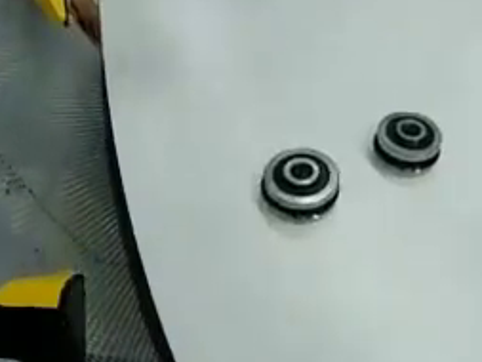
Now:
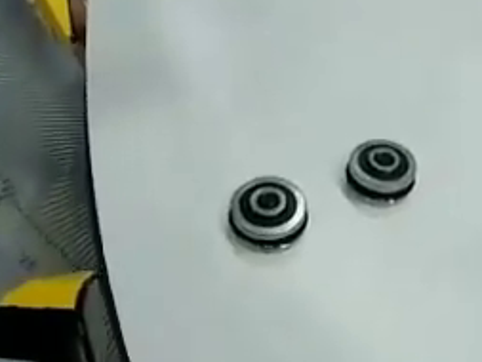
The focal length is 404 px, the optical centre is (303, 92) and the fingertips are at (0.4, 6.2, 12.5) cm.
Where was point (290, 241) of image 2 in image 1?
[322, 211]
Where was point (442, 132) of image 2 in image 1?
[461, 106]
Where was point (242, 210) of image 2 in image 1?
[276, 180]
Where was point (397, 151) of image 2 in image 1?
[422, 122]
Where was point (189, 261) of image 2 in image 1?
[224, 233]
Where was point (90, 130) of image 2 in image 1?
[111, 110]
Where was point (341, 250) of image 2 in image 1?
[372, 222]
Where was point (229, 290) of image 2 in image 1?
[264, 262]
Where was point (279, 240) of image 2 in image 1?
[312, 210]
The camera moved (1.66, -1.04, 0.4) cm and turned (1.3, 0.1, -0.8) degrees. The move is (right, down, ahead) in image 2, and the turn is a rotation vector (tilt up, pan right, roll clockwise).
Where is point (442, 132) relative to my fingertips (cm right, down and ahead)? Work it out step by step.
In image 1: (461, 106)
Lens distortion: too large to triangulate
Depth ≈ 29.0 cm
Right of the camera ≈ 10.5 cm
Down from the camera ≈ 3.0 cm
From the fingertips = (right, down, depth) − fingertips = (10.5, 3.0, 29.0) − (0.4, 6.2, 12.5) = (10.1, -3.2, 16.5) cm
Between the fingers? no
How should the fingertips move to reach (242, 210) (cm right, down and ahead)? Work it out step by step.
In image 1: (276, 180)
Lens distortion: small
Corrected for the turn = (276, 180) rotated by (-1.3, -0.1, 0.8) degrees = (274, 189)
Parallax in x = 274 − 242 = 32 px
Pixels from centre = 274 − 303 = -29 px
Depth = (focal length × move right − pixels from centre × move ahead) ÷ parallax = (404 × 1.66 − (-29) × 0.4) ÷ 32 = (670.64 − (-11.6)) ÷ 32 = 682.24 ÷ 32 = 21.3 cm
Right of the camera ≈ -3.3 cm
Down from the camera ≈ 6.5 cm
From the fingertips = (right, down, depth) − fingertips = (-3.3, 6.5, 21.3) − (0.4, 6.2, 12.5) = (-3.7, 0.3, 8.8) cm
Between the fingers? no
